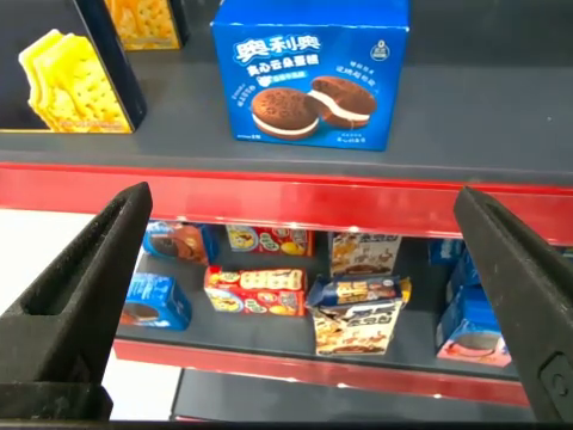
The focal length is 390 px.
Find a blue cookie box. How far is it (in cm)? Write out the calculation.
Position in the image: (310, 72)
Edge pixels: (221, 75), (399, 75)
Apparent size = 399 − 221 = 178 px
Real size ≈ 10.8 cm
Depth = focal length × real size ÷ apparent size = 390 × 10.8 ÷ 178 = 23.7 cm
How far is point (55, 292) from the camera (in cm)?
8.4
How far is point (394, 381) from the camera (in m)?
0.58
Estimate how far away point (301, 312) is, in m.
0.60
